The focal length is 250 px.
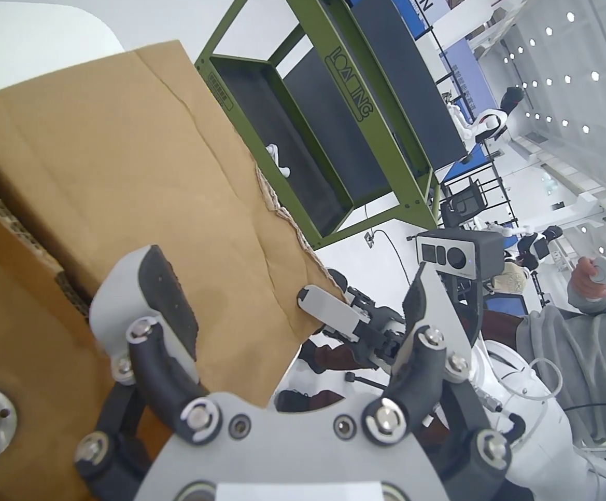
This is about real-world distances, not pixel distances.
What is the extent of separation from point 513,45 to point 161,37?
6.77 metres

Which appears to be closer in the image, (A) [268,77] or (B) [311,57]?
(A) [268,77]

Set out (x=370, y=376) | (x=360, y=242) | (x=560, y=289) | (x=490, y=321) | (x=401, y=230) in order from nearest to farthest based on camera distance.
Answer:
1. (x=490, y=321)
2. (x=370, y=376)
3. (x=360, y=242)
4. (x=401, y=230)
5. (x=560, y=289)

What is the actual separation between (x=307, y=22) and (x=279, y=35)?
2108 mm

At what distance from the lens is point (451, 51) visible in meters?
3.88

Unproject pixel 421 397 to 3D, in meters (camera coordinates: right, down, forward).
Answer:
(0.032, 0.040, 0.066)

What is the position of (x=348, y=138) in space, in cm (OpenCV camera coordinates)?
(19.2, -47.7, 105.2)

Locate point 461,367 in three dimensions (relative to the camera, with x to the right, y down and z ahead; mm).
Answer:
(50, 37, 78)

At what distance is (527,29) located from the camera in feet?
14.14

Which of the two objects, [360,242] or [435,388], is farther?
[360,242]

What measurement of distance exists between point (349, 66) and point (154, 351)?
644mm

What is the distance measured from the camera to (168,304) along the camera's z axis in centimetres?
9.1

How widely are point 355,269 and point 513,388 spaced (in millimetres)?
1653

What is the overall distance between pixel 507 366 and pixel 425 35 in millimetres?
5258

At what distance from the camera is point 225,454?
0.05 metres

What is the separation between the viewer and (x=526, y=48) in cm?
450.2

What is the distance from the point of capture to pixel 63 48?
25.8 centimetres

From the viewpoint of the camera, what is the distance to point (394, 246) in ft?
8.20

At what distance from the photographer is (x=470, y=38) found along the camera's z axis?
4.11 meters

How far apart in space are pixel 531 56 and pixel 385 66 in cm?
642.7

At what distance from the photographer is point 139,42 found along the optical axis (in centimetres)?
103.7

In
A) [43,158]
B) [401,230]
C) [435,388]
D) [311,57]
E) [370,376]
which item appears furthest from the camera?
[401,230]

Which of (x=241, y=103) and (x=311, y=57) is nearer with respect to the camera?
(x=241, y=103)
